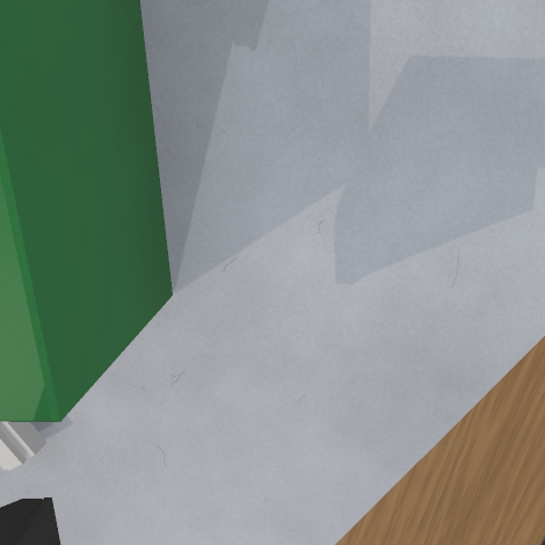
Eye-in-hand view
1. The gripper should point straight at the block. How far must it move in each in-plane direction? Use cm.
left by 4.5 centimeters; up by 5.8 centimeters
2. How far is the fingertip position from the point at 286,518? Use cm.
about 8.4 centimeters
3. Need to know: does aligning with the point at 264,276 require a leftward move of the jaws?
yes
